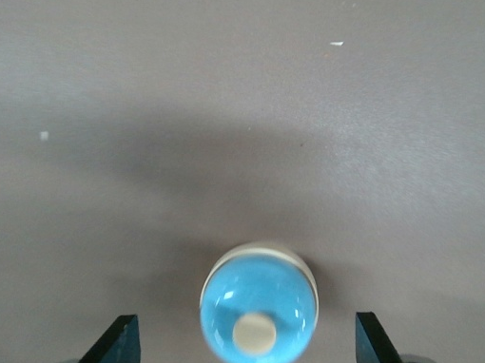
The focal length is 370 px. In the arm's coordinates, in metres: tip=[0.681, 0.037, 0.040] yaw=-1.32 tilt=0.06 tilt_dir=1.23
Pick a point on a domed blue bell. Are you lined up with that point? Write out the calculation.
Domed blue bell: at (258, 309)
Spot straight below the gripper: (248, 314)
Error right in the image: about 0.005 m
Error up in the image: about 0.002 m
Image right, in the arm's axes = (cos(yaw), sin(yaw)) = (cos(-1.32), sin(-1.32)) = (0.248, -0.969)
Image up, in the arm's axes = (-sin(yaw), cos(yaw)) = (0.969, 0.248)
Move = error right * image right + error up * image up = 0.005 * (0.248, -0.969) + 0.002 * (0.969, 0.248) = (0.003, -0.004) m
New position = tip + move = (0.681, 0.037) + (0.003, -0.004) = (0.684, 0.033) m
Length of the move = sqrt(0.003^2 + (-0.004)^2) = 0.005 m
Lined up (within 0.02 m)? 0.005 < 0.02, so yes
